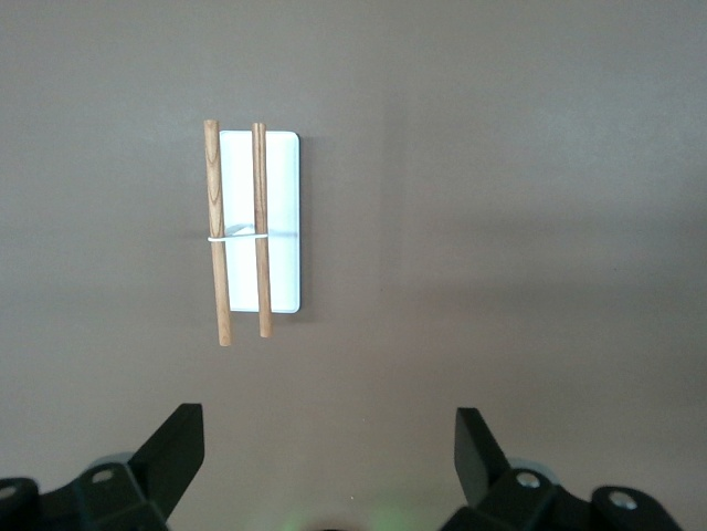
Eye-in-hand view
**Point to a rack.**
<282, 221>

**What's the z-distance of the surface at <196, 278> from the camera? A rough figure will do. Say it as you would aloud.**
Sixty centimetres.

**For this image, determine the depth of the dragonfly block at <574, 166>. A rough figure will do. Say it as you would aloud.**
Not found.

